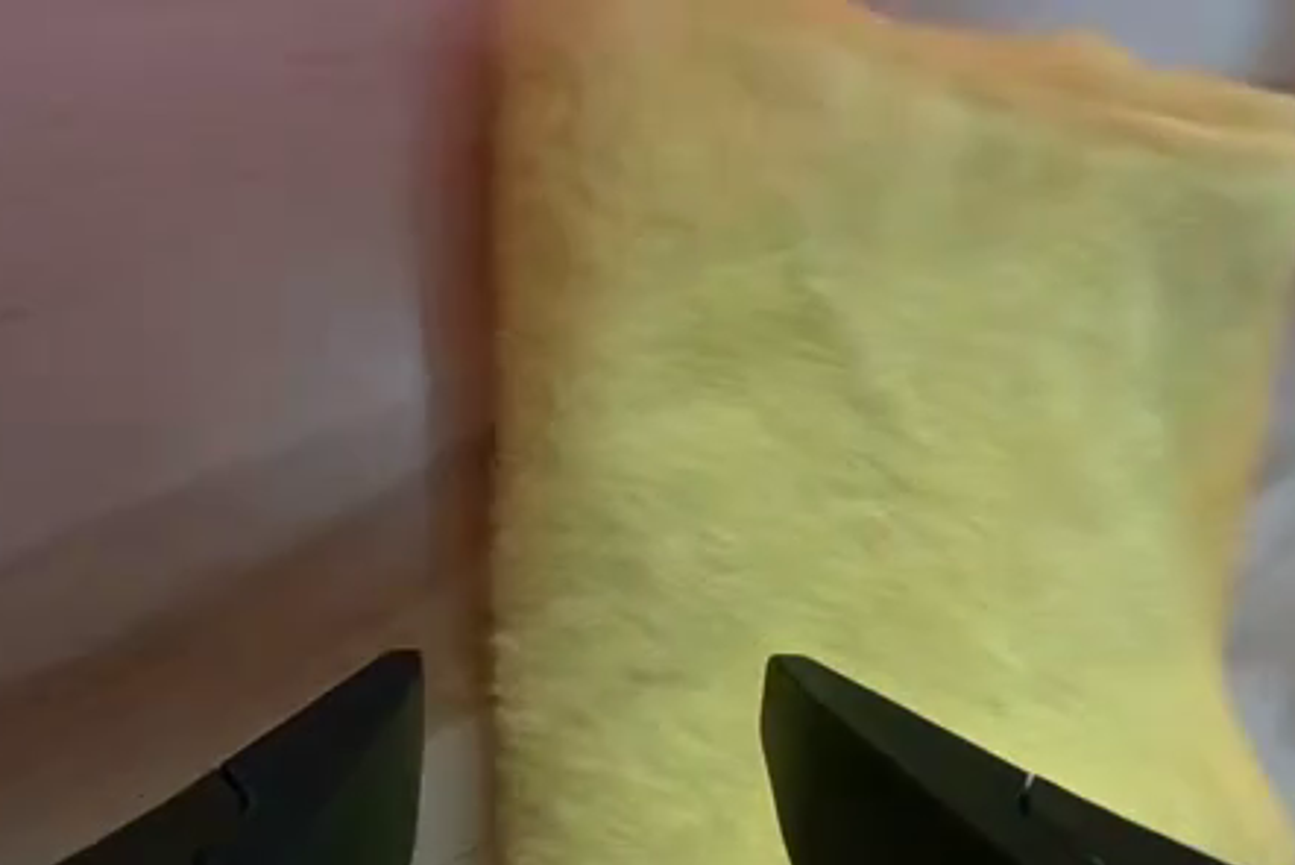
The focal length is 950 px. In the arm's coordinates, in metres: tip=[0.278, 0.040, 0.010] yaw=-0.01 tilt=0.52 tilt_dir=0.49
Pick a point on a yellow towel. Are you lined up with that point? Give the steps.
Yellow towel: at (871, 499)
Spot straight below the gripper: (499, 649)
Gap right in the image ≈ 0.066 m
Gap up in the image ≈ 0.020 m
Image right, in the arm's axes = (cos(yaw), sin(yaw)) = (cos(-0.01), sin(-0.01)) = (1.000, -0.010)
Image up, in the arm's axes = (-sin(yaw), cos(yaw)) = (0.010, 1.000)
Move = gap right × image right + gap up × image up = 0.066 × (1.000, -0.010) + 0.020 × (0.010, 1.000) = (0.066, 0.019) m
Target = tip + move = (0.278, 0.040) + (0.066, 0.019) = (0.344, 0.059) m
Distance to move = √(0.066² + 0.019²) = 0.069 m
Lined up (within 0.02 m)? 0.069 ≥ 0.02, so no
